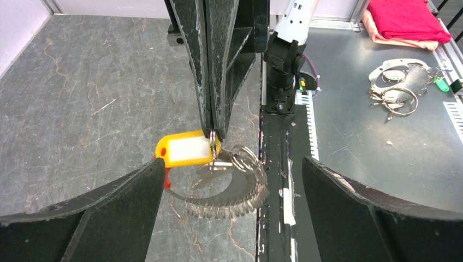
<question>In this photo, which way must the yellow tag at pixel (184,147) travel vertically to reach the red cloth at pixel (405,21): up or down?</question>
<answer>up</answer>
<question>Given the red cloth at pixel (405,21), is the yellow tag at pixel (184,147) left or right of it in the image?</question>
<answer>left</answer>
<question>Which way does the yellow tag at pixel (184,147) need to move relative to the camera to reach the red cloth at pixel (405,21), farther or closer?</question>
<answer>farther</answer>
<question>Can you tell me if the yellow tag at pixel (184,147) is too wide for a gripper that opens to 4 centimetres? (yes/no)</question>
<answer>no</answer>
